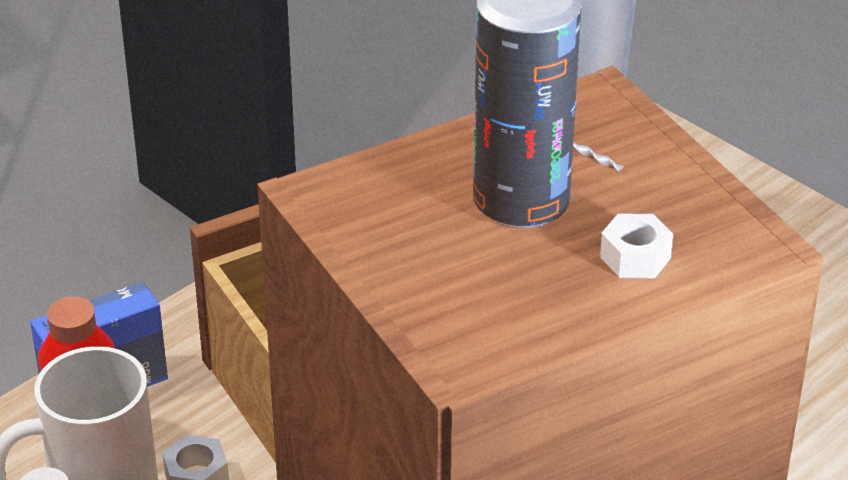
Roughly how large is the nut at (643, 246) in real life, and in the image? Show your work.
True size ~ 3.6 cm
Edge pixels: (601, 243), (670, 248)
Size in pixels = sqrt((670 - 601)**2 + (248 - 243)**2) = 69 px
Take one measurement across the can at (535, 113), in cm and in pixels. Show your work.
True size ~ 5.2 cm
Edge pixels: (475, 112), (574, 114)
Size in pixels = sqrt((574 - 475)**2 + (114 - 112)**2) = 99 px
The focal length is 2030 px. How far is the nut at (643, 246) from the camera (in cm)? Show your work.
Depth = focal length * true size / size in pixels = 2030 * 3.6 / 69 = 105.9 cm
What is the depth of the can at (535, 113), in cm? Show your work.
Depth = focal length * true size / size in pixels = 2030 * 5.2 / 99 = 106.6 cm
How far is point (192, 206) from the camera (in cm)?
301.3
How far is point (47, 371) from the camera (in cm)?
125.4
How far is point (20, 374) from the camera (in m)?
2.78
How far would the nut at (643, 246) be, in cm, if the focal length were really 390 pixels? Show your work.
Depth = focal length * true size / size in pixels = 390 * 3.6 / 69 = 20.3 cm
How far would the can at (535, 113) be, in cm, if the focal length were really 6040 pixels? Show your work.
Depth = focal length * true size / size in pixels = 6040 * 5.2 / 99 = 317.3 cm
